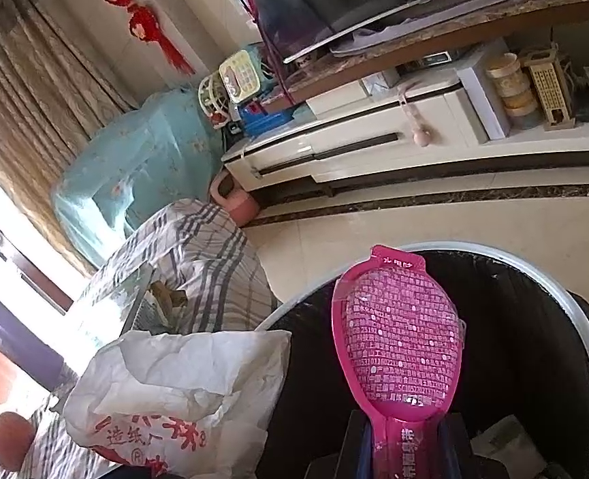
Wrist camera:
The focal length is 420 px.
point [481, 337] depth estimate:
19.2cm
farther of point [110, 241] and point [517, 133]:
point [110, 241]
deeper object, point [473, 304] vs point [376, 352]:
point [473, 304]
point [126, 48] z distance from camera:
198.2cm
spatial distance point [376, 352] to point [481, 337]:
10.5cm
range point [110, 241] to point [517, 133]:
162.9cm
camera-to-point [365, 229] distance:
119.8cm
